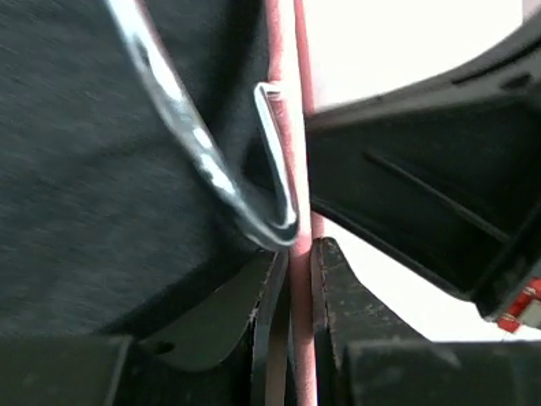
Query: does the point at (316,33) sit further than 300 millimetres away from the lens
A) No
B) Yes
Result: A
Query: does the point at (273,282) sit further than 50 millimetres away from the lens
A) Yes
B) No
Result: A
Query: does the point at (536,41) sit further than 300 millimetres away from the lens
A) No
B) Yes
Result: A
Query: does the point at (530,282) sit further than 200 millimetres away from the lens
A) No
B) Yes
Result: A
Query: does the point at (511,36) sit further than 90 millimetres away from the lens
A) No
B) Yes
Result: B
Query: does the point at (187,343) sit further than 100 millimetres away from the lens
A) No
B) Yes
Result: A
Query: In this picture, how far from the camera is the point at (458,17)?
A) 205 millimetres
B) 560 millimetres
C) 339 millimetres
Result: C
